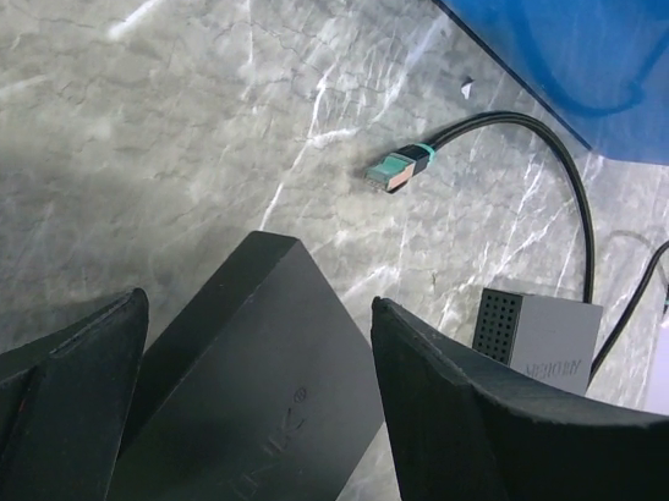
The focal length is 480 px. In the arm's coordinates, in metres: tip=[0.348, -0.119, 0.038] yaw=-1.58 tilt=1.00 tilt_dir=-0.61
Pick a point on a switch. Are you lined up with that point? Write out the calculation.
Switch: pixel (253, 405)
Where the gripper would land if lowered vertically: (251, 304)
Offset right in the picture ≈ 0.001 m
Offset up in the picture ≈ -0.034 m
Picture right, in the arm's axes = (cos(yaw), sin(yaw)) = (cos(-1.58), sin(-1.58)) = (-0.009, -1.000)
Picture up, in the arm's axes = (-sin(yaw), cos(yaw)) = (1.000, -0.009)
Move = offset right × picture right + offset up × picture up = 0.001 × (-0.009, -1.000) + (-0.034) × (1.000, -0.009) = (-0.034, -0.001) m
Target = tip + move = (0.348, -0.119) + (-0.034, -0.001) = (0.314, -0.120) m
Length of the move = √((-0.034)² + (-0.001)²) = 0.034 m
Lined up (within 0.02 m)? 0.034 ≥ 0.02, so no
